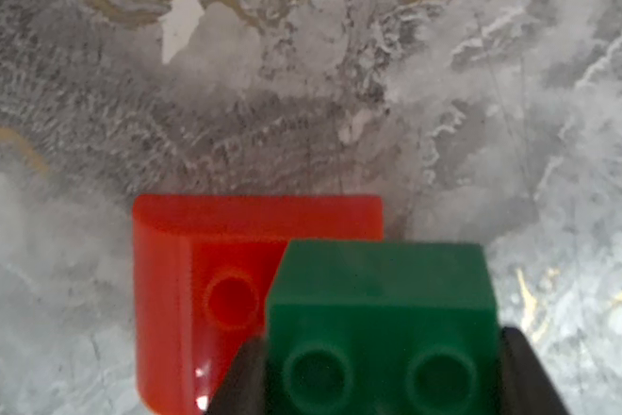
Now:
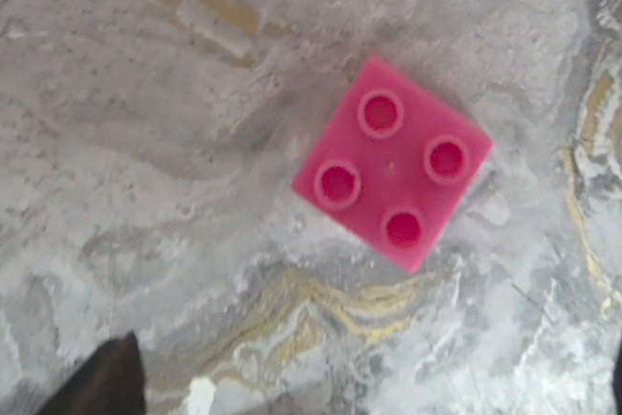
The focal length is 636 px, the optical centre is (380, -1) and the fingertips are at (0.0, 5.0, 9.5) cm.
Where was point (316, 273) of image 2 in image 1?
out of view
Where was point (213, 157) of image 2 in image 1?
out of view
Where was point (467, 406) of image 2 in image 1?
[507, 113]
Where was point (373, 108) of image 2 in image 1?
out of view
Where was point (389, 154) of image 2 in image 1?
out of view
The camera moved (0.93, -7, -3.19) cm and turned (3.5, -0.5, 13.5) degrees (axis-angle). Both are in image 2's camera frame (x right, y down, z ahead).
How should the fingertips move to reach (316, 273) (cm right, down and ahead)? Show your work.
In image 1: out of view, so can't triangulate
Estimated depth ≈ 15.2 cm
Right of the camera ≈ -1.5 cm
Down from the camera ≈ 6.1 cm
From the fingertips = (right, down, depth) - fingertips = (-1.5, 6.1, 15.2) - (0.0, 5.0, 9.5) = (-1.5, 1.1, 5.7) cm
Between the fingers? no
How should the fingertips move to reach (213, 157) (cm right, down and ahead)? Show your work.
In image 1: out of view, so can't triangulate
Estimated depth ≈ 15.1 cm
Right of the camera ≈ -4.0 cm
Down from the camera ≈ 3.5 cm
From the fingertips = (right, down, depth) - fingertips = (-4.0, 3.5, 15.1) - (0.0, 5.0, 9.5) = (-4.0, -1.5, 5.6) cm
Between the fingers? no
